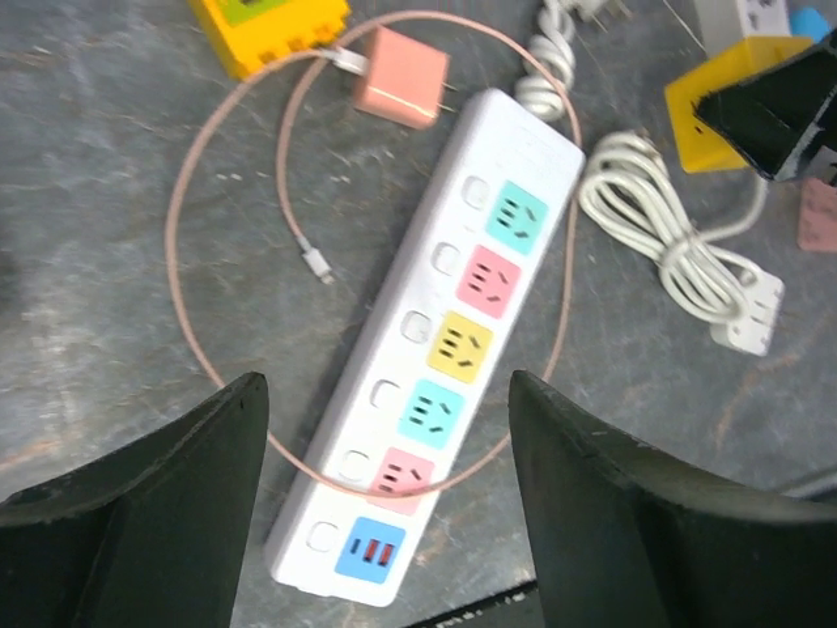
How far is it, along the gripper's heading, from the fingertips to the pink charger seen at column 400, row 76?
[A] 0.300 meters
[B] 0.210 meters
[B] 0.210 meters
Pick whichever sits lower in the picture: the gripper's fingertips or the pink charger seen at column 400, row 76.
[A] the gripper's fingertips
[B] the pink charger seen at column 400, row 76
[A] the gripper's fingertips
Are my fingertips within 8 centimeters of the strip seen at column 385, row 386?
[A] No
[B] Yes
[A] No
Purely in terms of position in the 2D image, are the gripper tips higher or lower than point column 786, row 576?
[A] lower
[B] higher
[B] higher
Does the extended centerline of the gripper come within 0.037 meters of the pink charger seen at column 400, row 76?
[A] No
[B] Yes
[B] Yes
